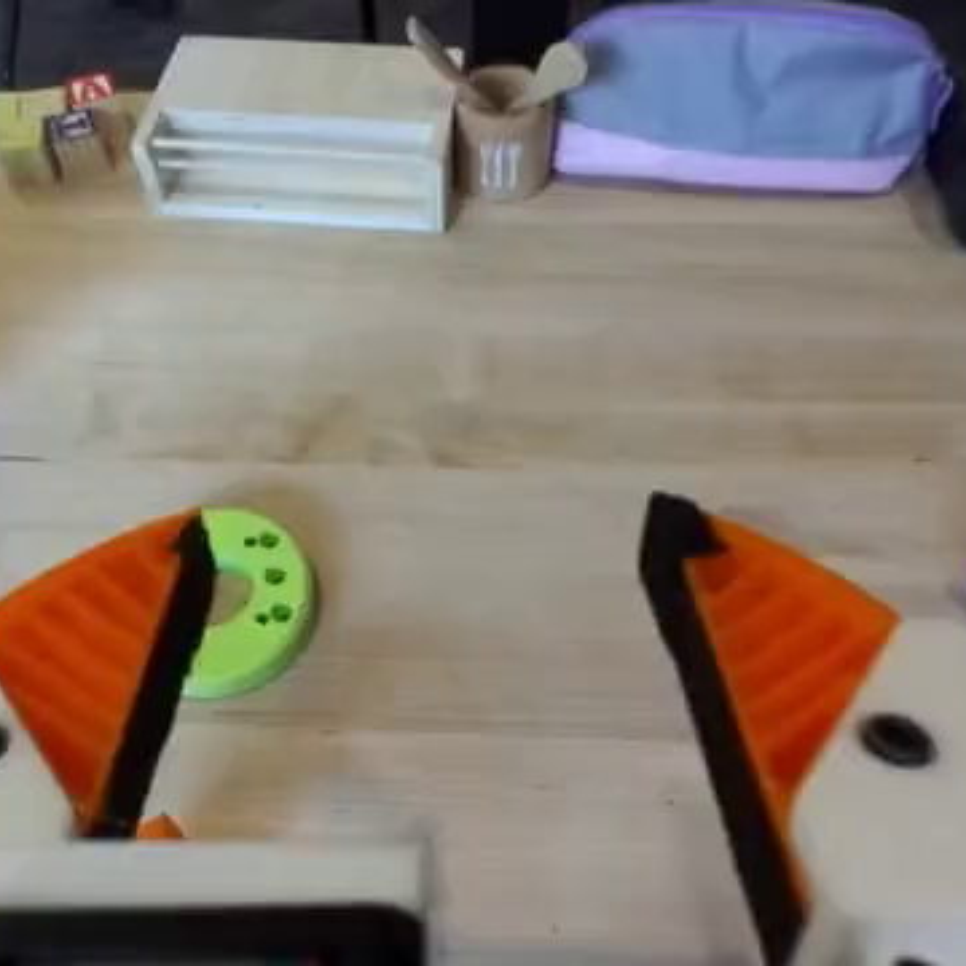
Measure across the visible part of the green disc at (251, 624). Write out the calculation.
Physical size ≈ 8.1 cm
Endpoints: (243, 692), (264, 519)
Apparent size = √((264 − 243)² + (692 − 519)²) = 174 px
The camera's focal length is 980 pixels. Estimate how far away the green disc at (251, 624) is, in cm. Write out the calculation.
Distance from the camera = focal length × physical size / apparent size = 980 × 8.1 / 174 = 45.6 cm
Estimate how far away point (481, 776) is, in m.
0.412
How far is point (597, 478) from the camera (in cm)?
49.2
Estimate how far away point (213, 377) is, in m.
0.539
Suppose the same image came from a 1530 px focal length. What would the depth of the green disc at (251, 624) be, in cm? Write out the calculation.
Distance from the camera = focal length × physical size / apparent size = 1530 × 8.1 / 174 = 71.2 cm
